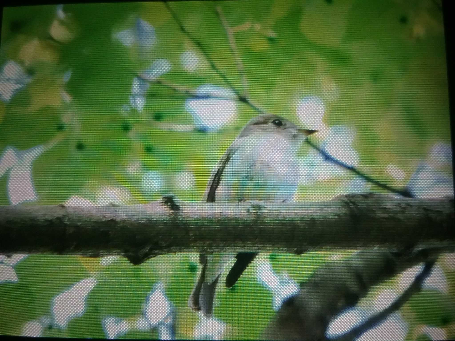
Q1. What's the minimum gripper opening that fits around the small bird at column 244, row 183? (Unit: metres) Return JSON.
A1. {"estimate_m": 0.04}

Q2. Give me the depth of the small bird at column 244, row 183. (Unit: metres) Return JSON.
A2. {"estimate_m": 0.33}

